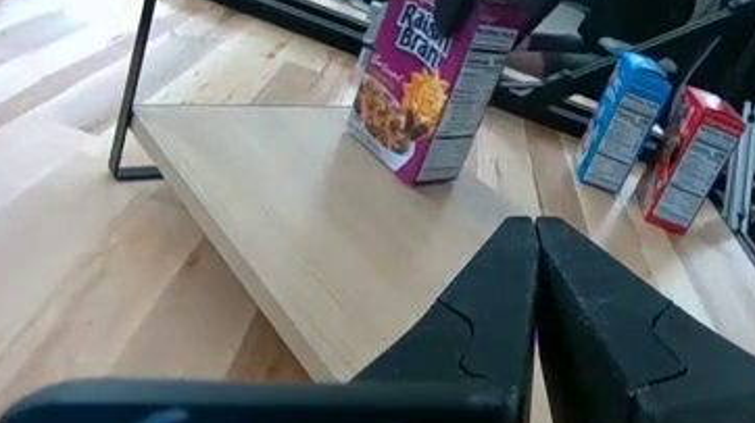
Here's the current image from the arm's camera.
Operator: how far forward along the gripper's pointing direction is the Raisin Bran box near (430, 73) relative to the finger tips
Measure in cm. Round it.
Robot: 30 cm in the pointing direction.
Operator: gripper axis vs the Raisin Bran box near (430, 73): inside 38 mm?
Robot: No
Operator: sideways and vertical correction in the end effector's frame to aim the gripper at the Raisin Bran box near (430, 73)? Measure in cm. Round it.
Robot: Go 4 cm left and 5 cm down.
